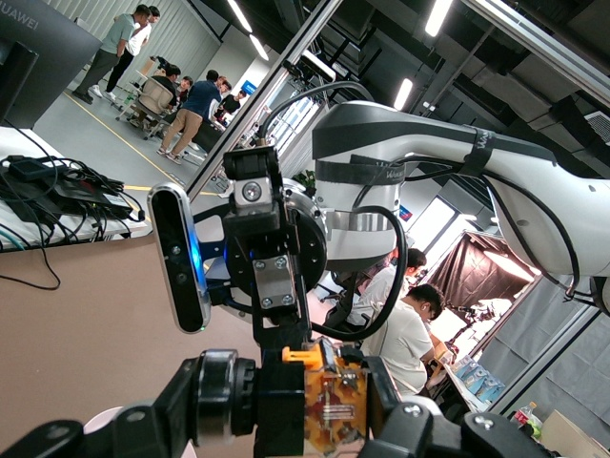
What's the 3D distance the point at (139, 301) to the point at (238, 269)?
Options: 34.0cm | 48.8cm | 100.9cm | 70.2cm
70.2cm
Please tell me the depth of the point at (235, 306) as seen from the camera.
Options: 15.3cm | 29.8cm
29.8cm
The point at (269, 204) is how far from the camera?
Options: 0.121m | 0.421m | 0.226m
0.226m
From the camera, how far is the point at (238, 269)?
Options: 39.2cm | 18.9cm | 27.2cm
27.2cm
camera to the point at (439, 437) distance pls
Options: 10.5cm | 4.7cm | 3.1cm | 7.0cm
10.5cm
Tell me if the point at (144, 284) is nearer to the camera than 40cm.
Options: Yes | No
No
